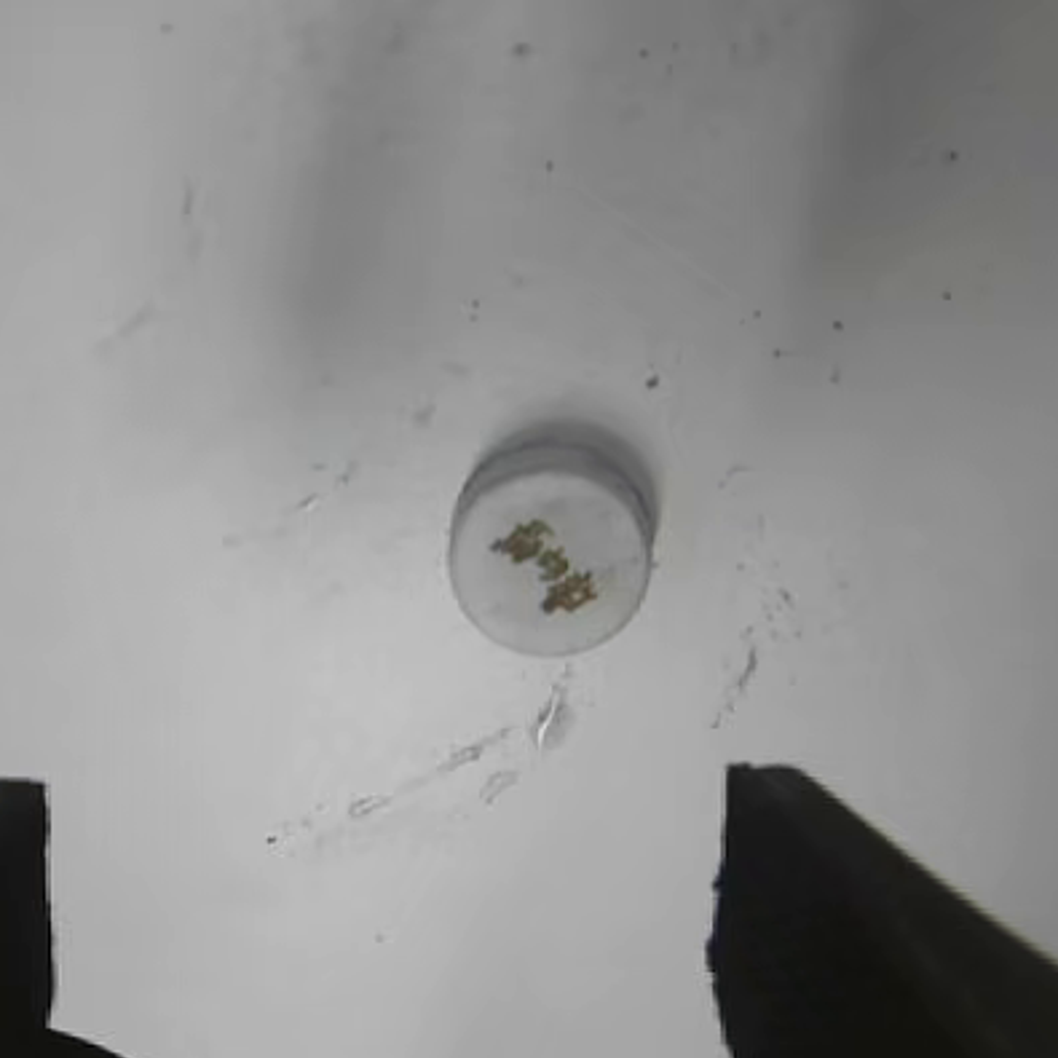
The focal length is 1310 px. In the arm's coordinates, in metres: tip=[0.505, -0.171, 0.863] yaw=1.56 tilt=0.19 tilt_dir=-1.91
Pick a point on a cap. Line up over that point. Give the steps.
Cap: at (553, 550)
Spot straight below the gripper: (467, 597)
Error right in the picture ≈ 0.012 m
Error up in the picture ≈ 0.008 m
Picture right, in the arm's axes = (cos(yaw), sin(yaw)) = (cos(1.56), sin(1.56)) = (0.011, 1.000)
Picture up, in the arm's axes = (-sin(yaw), cos(yaw)) = (-1.000, 0.011)
Move = error right · picture right + error up · picture up = 0.012 · (0.011, 1.000) + 0.008 · (-1.000, 0.011) = (-0.008, 0.012) m
Goal = tip + move = (0.505, -0.171) + (-0.008, 0.012) = (0.497, -0.159) m
Distance to move = √((-0.008)² + 0.012²) = 0.014 m
Lined up to begin with (within 0.02 m)? 0.014 < 0.02, so yes
